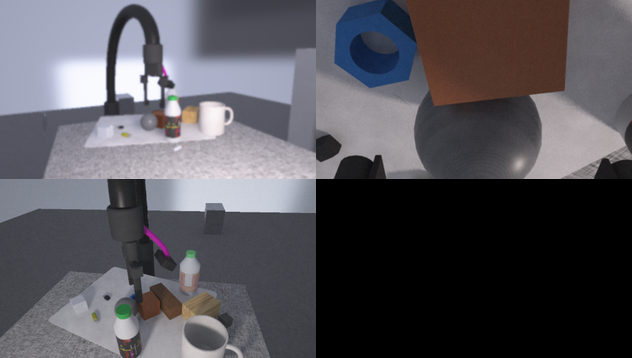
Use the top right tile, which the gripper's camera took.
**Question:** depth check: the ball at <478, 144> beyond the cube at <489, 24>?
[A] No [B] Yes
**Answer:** [B] Yes

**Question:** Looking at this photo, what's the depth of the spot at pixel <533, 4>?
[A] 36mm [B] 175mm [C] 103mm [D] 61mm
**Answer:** [C] 103mm

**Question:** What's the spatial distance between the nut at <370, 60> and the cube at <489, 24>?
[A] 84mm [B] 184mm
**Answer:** [A] 84mm

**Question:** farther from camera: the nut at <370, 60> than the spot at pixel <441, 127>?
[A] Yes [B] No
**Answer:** [A] Yes

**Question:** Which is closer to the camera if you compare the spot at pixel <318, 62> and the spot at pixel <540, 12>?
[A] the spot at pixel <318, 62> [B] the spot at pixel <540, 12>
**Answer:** [B] the spot at pixel <540, 12>

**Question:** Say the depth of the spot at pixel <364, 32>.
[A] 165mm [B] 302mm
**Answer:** [A] 165mm

